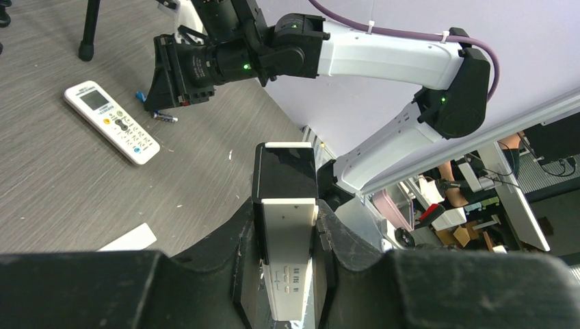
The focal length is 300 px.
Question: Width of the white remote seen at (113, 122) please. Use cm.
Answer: 4.8

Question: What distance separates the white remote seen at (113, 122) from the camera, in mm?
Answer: 405

